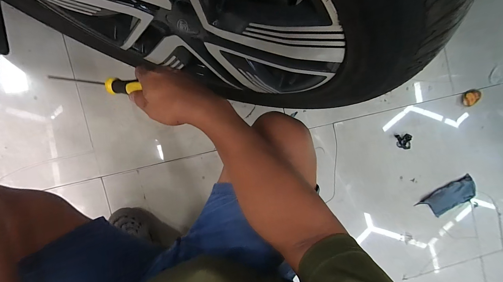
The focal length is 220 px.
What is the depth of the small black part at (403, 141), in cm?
76.0
